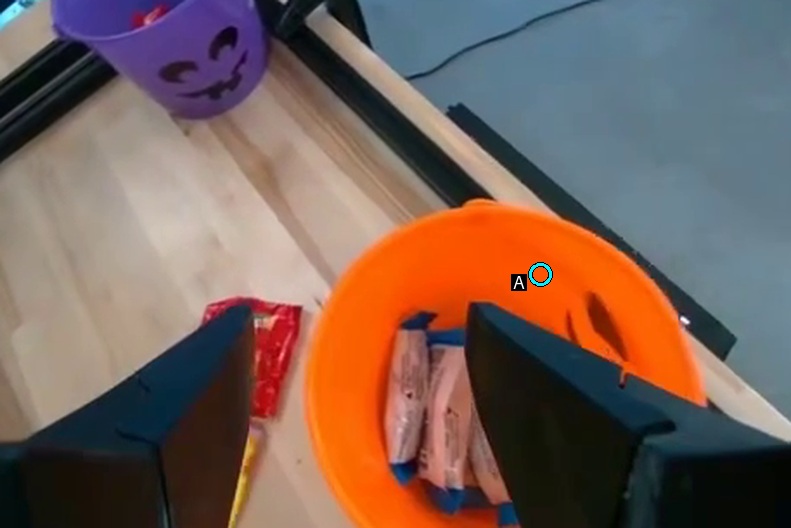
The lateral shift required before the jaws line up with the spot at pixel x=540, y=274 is 97 millimeters right.
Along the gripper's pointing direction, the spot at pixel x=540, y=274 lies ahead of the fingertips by 147 millimeters.
